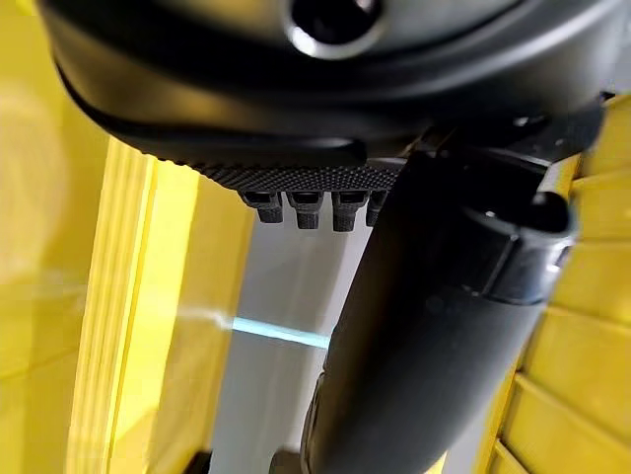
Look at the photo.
- Which of these two is further from the camera: the point at (363, 129), the point at (336, 417)?
- It would be the point at (336, 417).
- If I'm looking through this camera, how far away is the point at (382, 329)?
- It's 6.8 centimeters away.
- Looking at this photo, is the point at (238, 25) farther from the camera than the point at (319, 402)? (Y/N)
- N
- What depth would a depth sensor at the camera report for the point at (219, 143)?
- Approximately 6.2 centimeters.
- Judge whether the point at (451, 416) lies more than 4 centimeters away from the camera. (Y/N)
- Y
